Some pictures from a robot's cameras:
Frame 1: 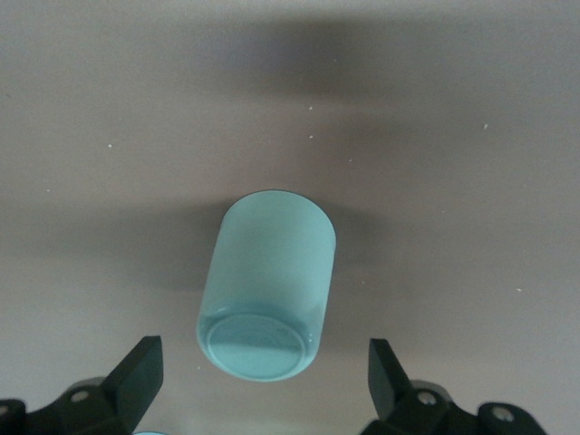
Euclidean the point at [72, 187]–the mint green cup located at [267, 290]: 6.0 inches.
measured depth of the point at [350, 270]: 9.1 inches.
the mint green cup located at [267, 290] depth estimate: 5.9 inches.
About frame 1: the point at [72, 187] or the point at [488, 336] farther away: The point at [488, 336].
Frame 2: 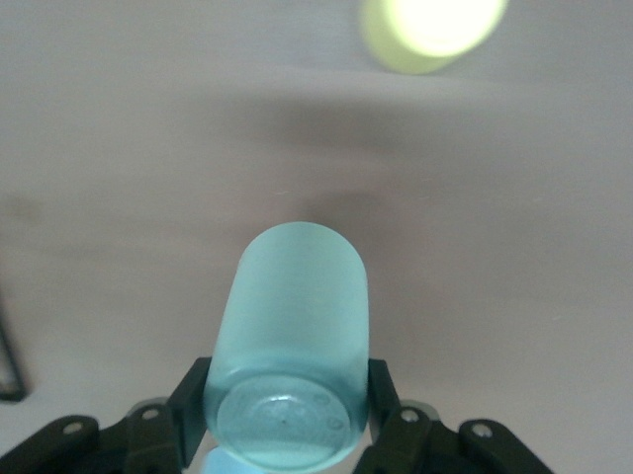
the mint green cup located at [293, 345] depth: 5.1 inches.
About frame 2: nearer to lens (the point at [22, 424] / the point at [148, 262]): The point at [148, 262].
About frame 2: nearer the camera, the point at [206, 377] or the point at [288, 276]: The point at [206, 377].
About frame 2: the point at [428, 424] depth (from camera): 4.3 inches.
